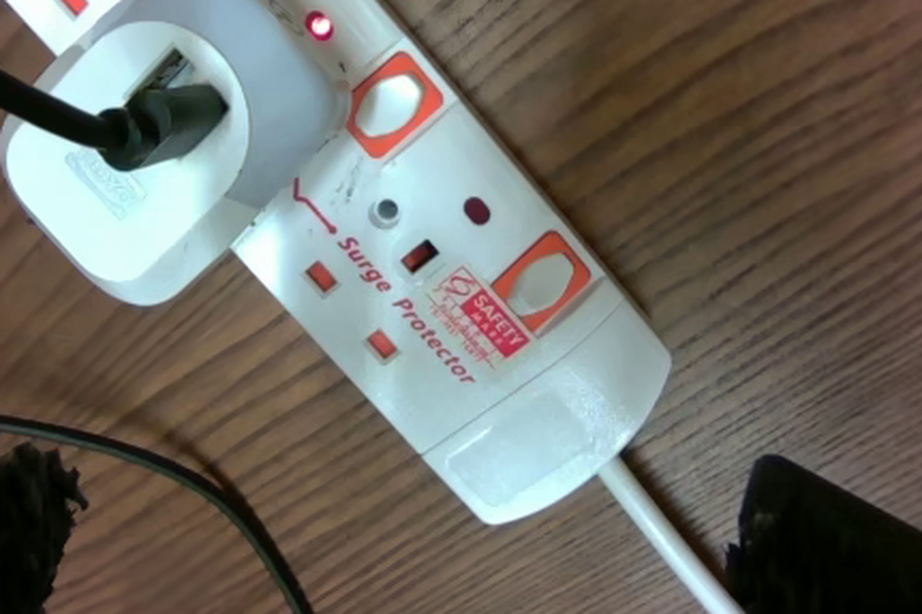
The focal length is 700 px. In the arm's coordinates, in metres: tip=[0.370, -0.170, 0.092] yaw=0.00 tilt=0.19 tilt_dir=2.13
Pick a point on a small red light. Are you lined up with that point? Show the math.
Small red light: pixel (317, 22)
Spot straight below the gripper: (441, 301)
Error right in the image ≈ -0.029 m
Error up in the image ≈ 0.063 m
Image right, in the arm's axes = (cos(yaw), sin(yaw)) = (cos(0.00), sin(0.00)) = (1.000, 0.000)
Image up, in the arm's axes = (-sin(yaw), cos(yaw)) = (0.000, 1.000)
Move = error right · image right + error up · image up = -0.029 · (1.000, 0.000) + 0.063 · (0.000, 1.000) = (-0.029, 0.063) m
Goal = tip + move = (0.370, -0.170) + (-0.029, 0.063) = (0.341, -0.107) m
Length of the move = √((-0.029)² + 0.063²) = 0.069 m
Lined up (within 0.02 m)? 0.069 ≥ 0.02, so no
